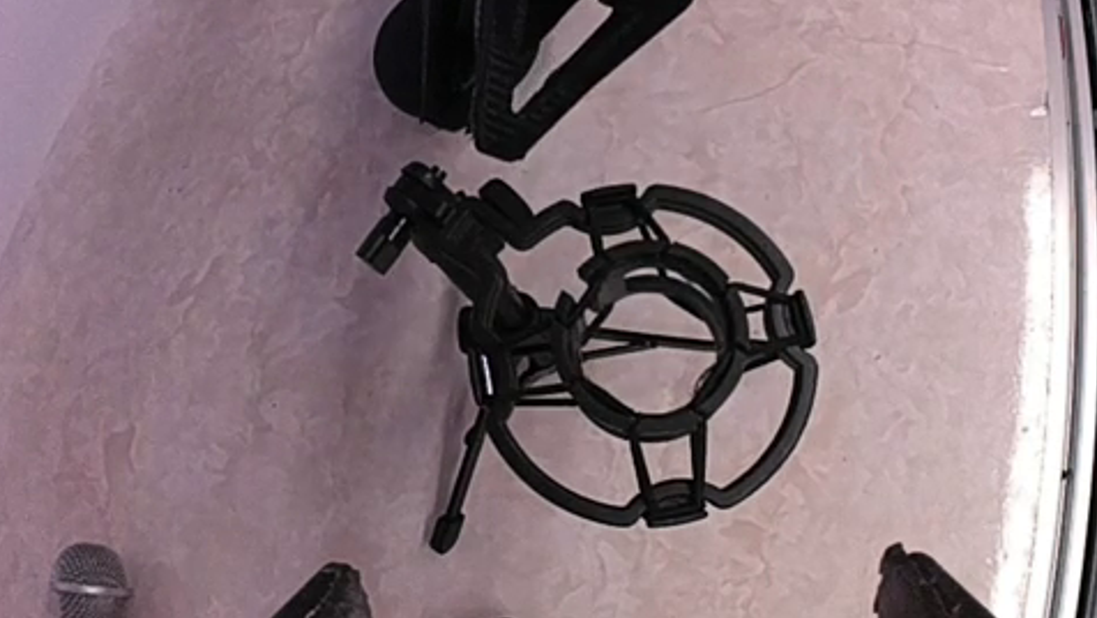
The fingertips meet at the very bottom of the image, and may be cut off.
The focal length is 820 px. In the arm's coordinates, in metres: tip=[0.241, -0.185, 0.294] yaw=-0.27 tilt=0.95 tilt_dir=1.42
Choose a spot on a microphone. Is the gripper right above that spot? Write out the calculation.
Microphone: pixel (88, 579)
Spot straight below the gripper: (728, 594)
Error right in the image ≈ -0.332 m
Error up in the image ≈ -0.014 m
Image right, in the arm's axes = (cos(yaw), sin(yaw)) = (cos(-0.27), sin(-0.27)) = (0.964, -0.267)
Image up, in the arm's axes = (-sin(yaw), cos(yaw)) = (0.267, 0.964)
Move = error right · image right + error up · image up = -0.332 · (0.964, -0.267) + (-0.014) · (0.267, 0.964) = (-0.324, 0.075) m
Target = tip + move = (0.241, -0.185) + (-0.324, 0.075) = (-0.083, -0.110) m
Length of the move = √((-0.324)² + 0.075²) = 0.333 m
Lined up (within 0.02 m)? 0.333 ≥ 0.02, so no
